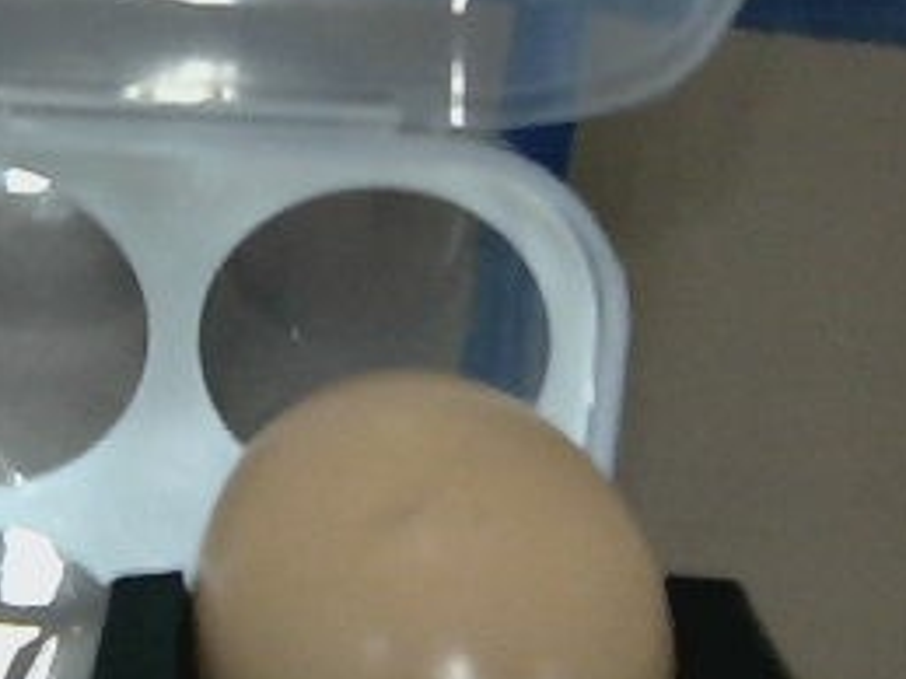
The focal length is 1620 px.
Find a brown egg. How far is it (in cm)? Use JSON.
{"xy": [432, 603], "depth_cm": 12.8}
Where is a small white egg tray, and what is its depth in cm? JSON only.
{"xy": [243, 169], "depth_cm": 17.3}
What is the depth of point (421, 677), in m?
0.126
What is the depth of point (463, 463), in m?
0.138
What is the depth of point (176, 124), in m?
0.173
